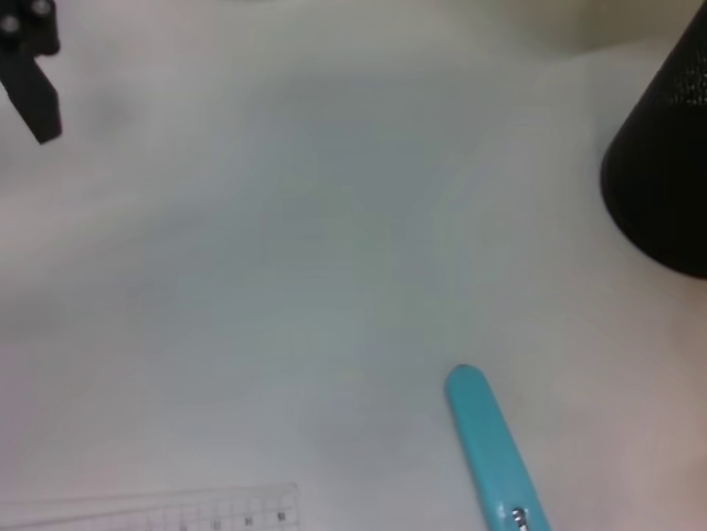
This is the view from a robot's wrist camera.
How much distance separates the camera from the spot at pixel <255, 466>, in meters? 0.220 m, roughly.
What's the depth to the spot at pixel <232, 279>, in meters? It's roughly 0.249 m from the lens.
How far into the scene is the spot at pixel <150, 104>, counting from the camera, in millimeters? The depth is 282 mm.
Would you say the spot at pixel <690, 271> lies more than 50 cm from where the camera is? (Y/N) N
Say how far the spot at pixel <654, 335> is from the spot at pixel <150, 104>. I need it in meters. It comes to 0.220 m.
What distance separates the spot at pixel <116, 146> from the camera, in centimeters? Close to 27.2 cm.
